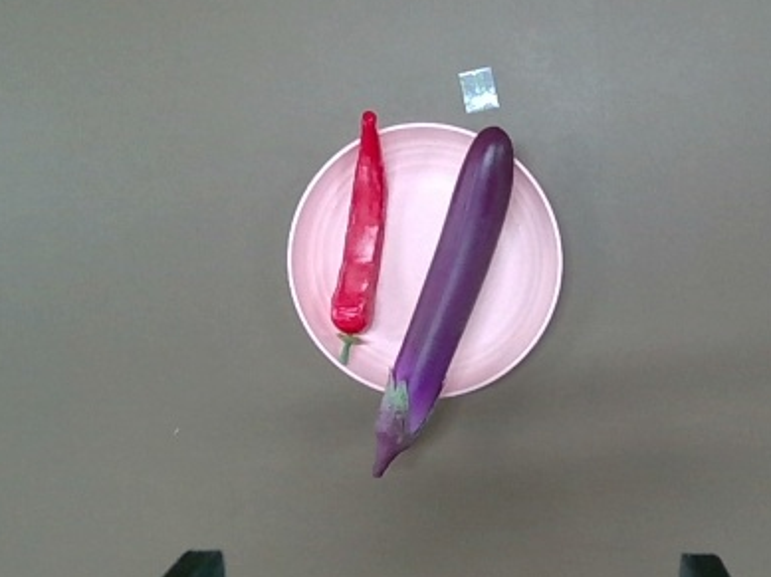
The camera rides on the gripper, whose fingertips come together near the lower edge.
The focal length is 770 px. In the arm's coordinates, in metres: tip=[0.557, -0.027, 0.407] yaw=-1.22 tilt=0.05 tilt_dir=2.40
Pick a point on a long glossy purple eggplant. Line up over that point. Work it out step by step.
Long glossy purple eggplant: pixel (486, 177)
Going straight down, the gripper lands at: (515, 304)
Offset right in the picture ≈ -0.018 m
Offset up in the picture ≈ 0.091 m
Picture right, in the arm's axes = (cos(yaw), sin(yaw)) = (cos(-1.22), sin(-1.22)) = (0.344, -0.939)
Picture up, in the arm's axes = (-sin(yaw), cos(yaw)) = (0.939, 0.344)
Move = offset right × picture right + offset up × picture up = -0.018 × (0.344, -0.939) + 0.091 × (0.939, 0.344) = (0.079, 0.048) m
Goal = tip + move = (0.557, -0.027) + (0.079, 0.048) = (0.636, 0.021) m
Length of the move = √(0.079² + 0.048²) = 0.092 m
Lined up before moving (within 0.02 m)? 0.092 ≥ 0.02, so no
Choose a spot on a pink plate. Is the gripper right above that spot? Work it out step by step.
Pink plate: pixel (425, 153)
Going straight down, the gripper lands at: (515, 304)
Offset right in the picture ≈ -0.064 m
Offset up in the picture ≈ 0.110 m
Picture right, in the arm's axes = (cos(yaw), sin(yaw)) = (cos(-1.22), sin(-1.22)) = (0.344, -0.939)
Picture up, in the arm's axes = (-sin(yaw), cos(yaw)) = (0.939, 0.344)
Move = offset right × picture right + offset up × picture up = -0.064 × (0.344, -0.939) + 0.110 × (0.939, 0.344) = (0.081, 0.098) m
Goal = tip + move = (0.557, -0.027) + (0.081, 0.098) = (0.638, 0.071) m
Length of the move = √(0.081² + 0.098²) = 0.127 m
Lined up (within 0.02 m)? 0.127 ≥ 0.02, so no
